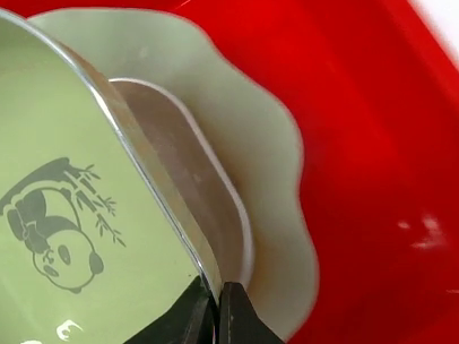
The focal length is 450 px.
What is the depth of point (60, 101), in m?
0.163
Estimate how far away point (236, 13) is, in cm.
28.1
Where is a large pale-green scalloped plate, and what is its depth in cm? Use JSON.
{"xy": [252, 105], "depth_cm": 21.0}
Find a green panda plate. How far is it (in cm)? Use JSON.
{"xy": [9, 201], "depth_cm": 18.2}
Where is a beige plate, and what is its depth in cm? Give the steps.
Pixel: (271, 179)
Endpoints: (115, 9), (315, 267)
Size in the image = √((315 − 115)² + (267 − 9)²) = 326 px
Actual size ≈ 15.7 cm
Depth = focal length × actual size / size in the image = 450 × 15.7 / 326 = 21.7 cm
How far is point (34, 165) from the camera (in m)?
0.174
